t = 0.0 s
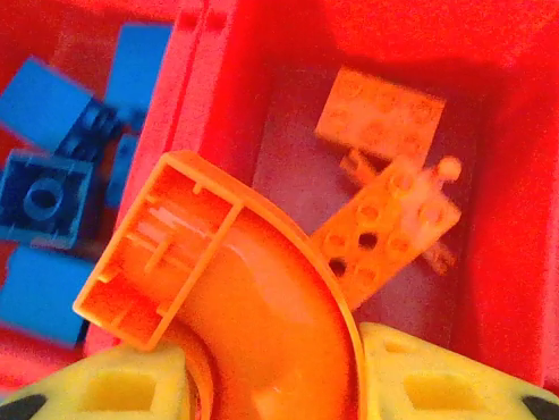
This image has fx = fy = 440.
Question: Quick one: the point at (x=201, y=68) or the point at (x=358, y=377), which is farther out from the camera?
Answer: It's the point at (x=201, y=68).

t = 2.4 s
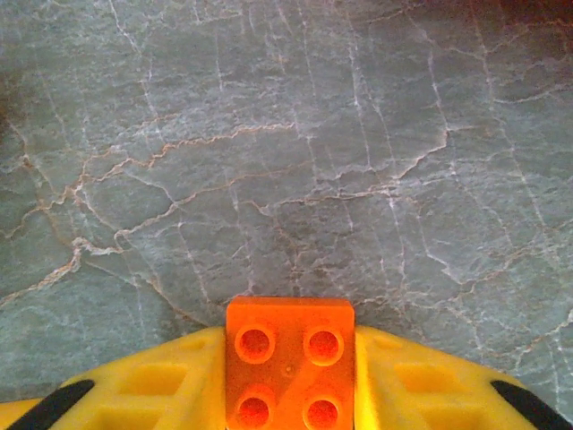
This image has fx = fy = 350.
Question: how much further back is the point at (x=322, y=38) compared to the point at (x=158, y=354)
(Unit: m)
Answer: Approximately 0.022 meters.

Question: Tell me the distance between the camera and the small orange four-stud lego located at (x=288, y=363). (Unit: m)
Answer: 0.086 meters or so.

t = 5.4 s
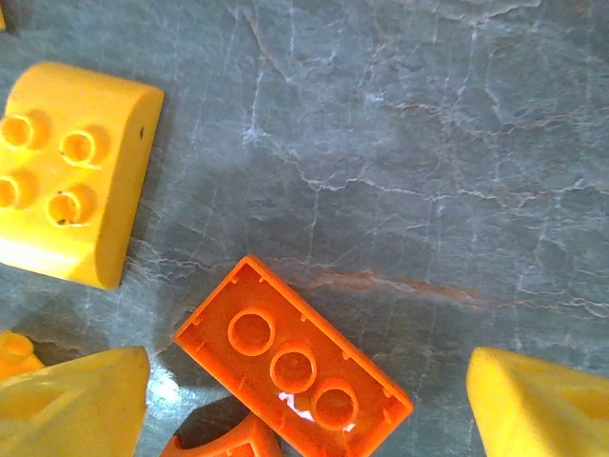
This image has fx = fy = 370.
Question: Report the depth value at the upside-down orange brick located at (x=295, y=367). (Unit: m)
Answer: It's 0.107 meters away.

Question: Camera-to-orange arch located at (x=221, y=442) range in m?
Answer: About 0.103 meters.

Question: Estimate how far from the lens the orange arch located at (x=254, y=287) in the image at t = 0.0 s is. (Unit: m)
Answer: Its depth is about 0.078 meters.

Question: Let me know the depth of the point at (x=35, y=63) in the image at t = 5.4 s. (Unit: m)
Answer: Estimated at 0.115 meters.

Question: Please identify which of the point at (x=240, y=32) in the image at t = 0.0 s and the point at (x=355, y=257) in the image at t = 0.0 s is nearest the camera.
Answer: The point at (x=240, y=32) in the image at t = 0.0 s sits closer.

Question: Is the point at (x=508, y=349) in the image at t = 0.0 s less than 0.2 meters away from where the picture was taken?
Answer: Yes

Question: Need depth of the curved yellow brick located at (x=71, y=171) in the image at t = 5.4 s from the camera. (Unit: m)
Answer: 0.096 meters or so.

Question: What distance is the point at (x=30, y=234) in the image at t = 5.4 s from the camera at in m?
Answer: Depth: 0.096 meters.

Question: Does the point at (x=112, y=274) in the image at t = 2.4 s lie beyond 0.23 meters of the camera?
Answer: No

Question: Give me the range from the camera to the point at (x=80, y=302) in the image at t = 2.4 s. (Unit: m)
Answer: About 0.097 meters.

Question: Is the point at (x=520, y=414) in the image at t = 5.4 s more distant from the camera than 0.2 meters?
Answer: No

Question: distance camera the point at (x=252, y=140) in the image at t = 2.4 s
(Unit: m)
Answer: It's roughly 0.096 meters from the lens.

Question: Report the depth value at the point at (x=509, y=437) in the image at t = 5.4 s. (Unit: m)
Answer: It's 0.077 meters away.

